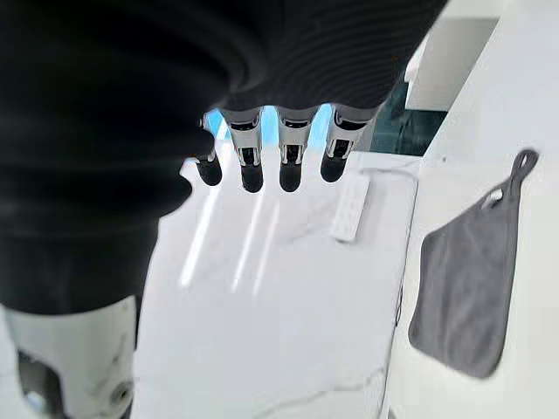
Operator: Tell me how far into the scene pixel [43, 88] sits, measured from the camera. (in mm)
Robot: That's 41 mm.
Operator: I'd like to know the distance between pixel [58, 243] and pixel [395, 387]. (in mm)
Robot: It's about 745 mm.
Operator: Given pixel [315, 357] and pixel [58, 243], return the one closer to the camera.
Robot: The nearer one is pixel [58, 243].
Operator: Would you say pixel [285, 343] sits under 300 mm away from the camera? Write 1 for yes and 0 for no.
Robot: 0
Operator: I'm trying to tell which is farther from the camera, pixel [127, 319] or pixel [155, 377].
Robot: The more distant is pixel [155, 377].
